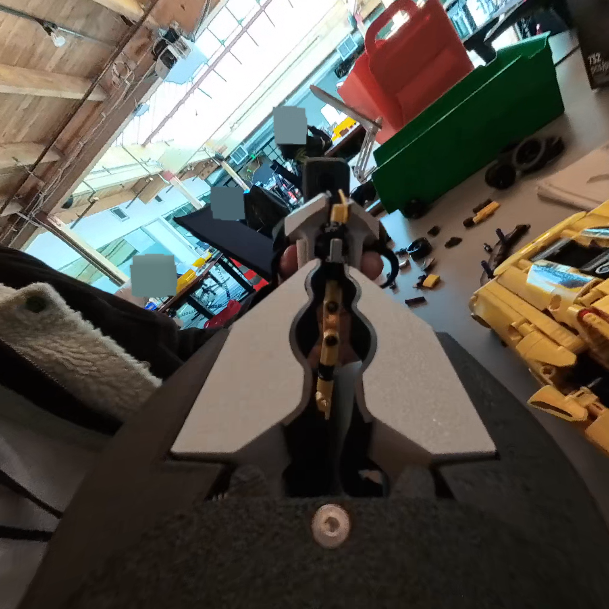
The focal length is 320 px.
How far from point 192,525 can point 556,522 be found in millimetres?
58

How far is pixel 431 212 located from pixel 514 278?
1.098ft

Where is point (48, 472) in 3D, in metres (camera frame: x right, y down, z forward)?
(-0.202, 0.135, 0.286)

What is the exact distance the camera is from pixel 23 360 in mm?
295

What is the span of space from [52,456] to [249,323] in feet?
0.974

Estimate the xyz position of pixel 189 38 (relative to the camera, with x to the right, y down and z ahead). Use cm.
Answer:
(-139.4, -332.4, 419.8)

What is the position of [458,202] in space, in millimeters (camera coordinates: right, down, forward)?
(232, -152, 460)

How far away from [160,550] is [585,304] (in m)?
0.174

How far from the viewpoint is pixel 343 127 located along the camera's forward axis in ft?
10.276

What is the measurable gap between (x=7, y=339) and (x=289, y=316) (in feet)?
1.002

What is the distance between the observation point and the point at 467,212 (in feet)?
1.372

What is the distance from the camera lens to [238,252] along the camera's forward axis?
120.4 cm

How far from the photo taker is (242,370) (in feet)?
0.277

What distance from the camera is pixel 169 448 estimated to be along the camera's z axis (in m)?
0.068

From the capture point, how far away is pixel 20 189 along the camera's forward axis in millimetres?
5131

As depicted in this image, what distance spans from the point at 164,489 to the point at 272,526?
23 mm

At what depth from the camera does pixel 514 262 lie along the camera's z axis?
21.0cm

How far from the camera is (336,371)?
36.3 cm
